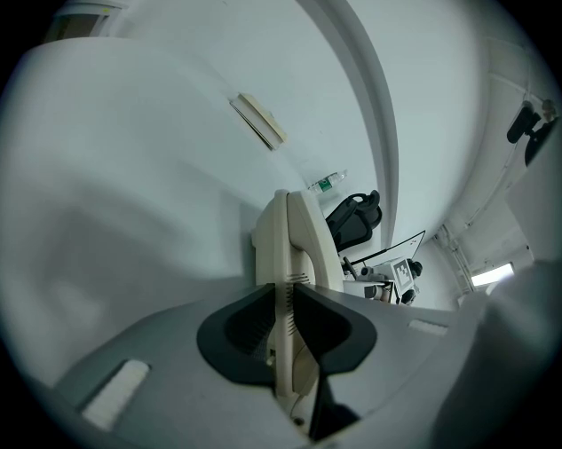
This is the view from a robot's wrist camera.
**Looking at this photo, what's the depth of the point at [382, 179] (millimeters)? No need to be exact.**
1178 millimetres.

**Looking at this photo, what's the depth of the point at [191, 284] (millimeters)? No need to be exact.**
93 millimetres.

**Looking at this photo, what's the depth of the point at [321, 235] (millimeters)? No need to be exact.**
113 millimetres.

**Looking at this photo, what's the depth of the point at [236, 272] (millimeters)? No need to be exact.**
138 millimetres.

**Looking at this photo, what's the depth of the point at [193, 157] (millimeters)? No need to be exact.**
145 millimetres.

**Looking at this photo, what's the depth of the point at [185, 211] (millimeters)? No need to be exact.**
114 millimetres.

